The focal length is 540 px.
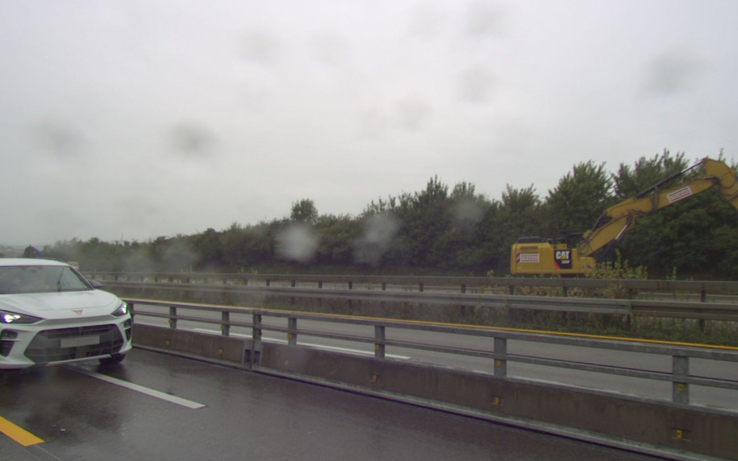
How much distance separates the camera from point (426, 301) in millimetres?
14223

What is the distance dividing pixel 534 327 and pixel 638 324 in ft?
7.13

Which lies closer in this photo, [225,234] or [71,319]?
[71,319]

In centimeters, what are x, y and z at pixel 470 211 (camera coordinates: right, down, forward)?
(799, -147, 4255)

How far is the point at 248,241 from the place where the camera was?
5991 centimetres

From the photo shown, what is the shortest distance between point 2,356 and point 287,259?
49.2 meters

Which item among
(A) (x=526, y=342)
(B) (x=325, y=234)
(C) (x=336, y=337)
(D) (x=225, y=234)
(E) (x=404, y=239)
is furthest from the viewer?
(D) (x=225, y=234)

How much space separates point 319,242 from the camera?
52.1 metres

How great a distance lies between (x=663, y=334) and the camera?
10.7m

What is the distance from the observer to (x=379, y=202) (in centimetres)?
4898

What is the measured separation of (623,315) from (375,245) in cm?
3596

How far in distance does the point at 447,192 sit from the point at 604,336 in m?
34.7

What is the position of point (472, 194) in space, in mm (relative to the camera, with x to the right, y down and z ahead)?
(8565, -2930, 45129)

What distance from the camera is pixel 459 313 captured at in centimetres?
1403

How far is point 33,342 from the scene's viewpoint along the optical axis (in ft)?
22.8

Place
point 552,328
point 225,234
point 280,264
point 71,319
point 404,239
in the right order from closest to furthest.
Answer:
point 71,319
point 552,328
point 404,239
point 280,264
point 225,234

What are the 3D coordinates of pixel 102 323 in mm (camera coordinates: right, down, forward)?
(-3930, 1335, 7701)

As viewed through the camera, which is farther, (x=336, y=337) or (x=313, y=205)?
(x=313, y=205)

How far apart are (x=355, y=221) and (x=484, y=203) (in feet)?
52.5

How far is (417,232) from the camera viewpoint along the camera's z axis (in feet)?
143

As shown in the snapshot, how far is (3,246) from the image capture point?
128 feet

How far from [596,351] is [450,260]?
1328 inches

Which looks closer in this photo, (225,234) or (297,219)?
(297,219)
